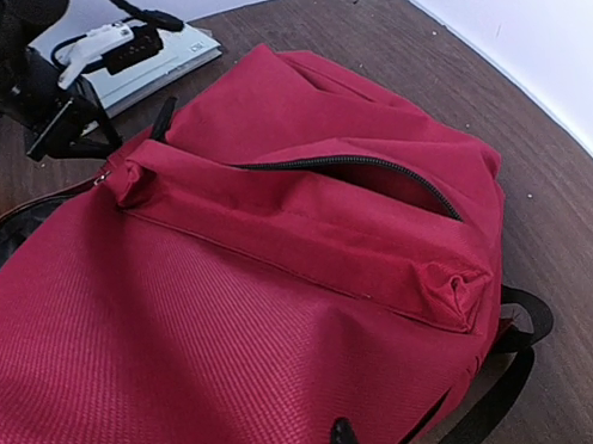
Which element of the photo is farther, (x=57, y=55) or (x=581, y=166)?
(x=581, y=166)

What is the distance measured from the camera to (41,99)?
26.5 centimetres

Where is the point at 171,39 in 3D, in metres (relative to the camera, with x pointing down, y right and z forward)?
(-0.253, -0.177, 0.511)

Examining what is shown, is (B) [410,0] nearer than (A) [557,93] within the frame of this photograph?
No

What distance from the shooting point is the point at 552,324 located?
277 mm

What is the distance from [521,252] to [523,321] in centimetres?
8.2

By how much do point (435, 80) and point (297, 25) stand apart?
0.722 ft

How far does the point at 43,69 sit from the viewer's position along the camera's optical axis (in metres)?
0.263

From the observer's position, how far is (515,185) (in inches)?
15.12

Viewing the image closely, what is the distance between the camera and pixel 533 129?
1.419 feet

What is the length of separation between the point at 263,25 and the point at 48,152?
380mm

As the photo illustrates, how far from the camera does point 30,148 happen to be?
10.81 inches

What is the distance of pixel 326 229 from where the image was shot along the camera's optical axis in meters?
0.214

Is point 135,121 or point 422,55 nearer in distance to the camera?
point 135,121

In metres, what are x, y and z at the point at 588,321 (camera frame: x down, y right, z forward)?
(0.094, 0.269, 0.299)

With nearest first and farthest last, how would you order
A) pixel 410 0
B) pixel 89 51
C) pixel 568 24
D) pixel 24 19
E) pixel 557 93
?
pixel 24 19, pixel 89 51, pixel 568 24, pixel 557 93, pixel 410 0

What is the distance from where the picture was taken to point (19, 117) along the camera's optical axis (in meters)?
0.266

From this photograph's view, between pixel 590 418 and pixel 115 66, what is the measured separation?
1.642 ft

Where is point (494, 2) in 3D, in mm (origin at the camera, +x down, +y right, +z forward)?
(-314, 280, 472)

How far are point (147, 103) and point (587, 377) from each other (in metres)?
0.552

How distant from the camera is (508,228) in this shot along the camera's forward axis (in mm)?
357

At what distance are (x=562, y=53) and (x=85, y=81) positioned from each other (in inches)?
21.35

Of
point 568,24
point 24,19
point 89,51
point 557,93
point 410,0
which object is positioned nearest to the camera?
point 24,19
